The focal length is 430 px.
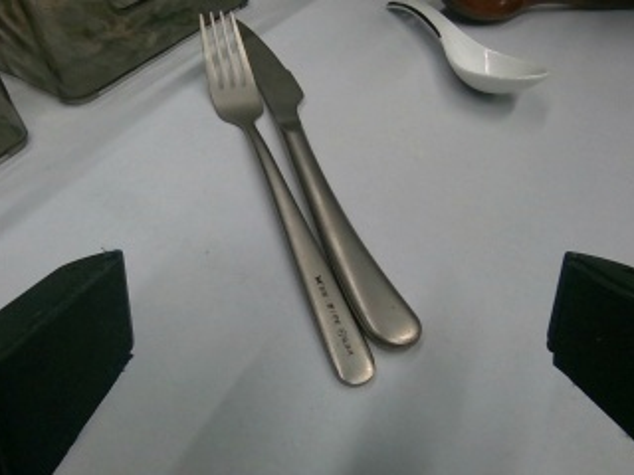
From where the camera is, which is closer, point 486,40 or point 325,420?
point 325,420

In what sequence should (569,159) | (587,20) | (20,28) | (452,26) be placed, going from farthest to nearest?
(587,20)
(452,26)
(569,159)
(20,28)

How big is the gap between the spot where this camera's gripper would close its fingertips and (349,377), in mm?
41

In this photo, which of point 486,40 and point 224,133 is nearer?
point 224,133

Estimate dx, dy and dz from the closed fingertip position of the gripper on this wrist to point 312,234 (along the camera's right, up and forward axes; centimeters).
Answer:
(-0.7, 0.9, 5.1)

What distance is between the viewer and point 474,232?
0.177 meters

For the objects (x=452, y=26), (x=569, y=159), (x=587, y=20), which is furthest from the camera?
(x=587, y=20)

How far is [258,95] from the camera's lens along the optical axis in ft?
0.709

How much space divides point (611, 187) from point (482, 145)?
2.38 inches

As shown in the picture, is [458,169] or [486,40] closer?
[458,169]

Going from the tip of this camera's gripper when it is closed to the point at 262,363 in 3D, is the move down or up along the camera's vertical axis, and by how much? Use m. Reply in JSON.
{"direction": "down", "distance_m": 0.032}

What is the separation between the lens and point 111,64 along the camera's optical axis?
20.7 centimetres

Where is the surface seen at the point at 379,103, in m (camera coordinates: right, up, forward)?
(0.033, 0.070, 0.227)

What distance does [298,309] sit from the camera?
0.484 ft

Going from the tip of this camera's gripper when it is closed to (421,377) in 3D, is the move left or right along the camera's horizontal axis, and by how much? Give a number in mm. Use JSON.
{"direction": "right", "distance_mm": 27}

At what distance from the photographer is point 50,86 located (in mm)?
198

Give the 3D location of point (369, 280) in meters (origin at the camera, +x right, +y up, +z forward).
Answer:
(0.018, -0.015, 0.153)

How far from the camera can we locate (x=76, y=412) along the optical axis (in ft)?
0.230

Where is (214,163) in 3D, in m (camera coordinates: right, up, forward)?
(-0.045, 0.033, 0.188)

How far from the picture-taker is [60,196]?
168mm

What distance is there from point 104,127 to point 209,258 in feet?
0.301

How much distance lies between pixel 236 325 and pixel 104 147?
10.8 cm

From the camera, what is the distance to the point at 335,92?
229mm

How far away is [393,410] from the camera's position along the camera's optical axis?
0.130m

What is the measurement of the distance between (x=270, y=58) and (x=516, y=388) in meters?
0.202

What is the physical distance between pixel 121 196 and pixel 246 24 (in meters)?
0.156
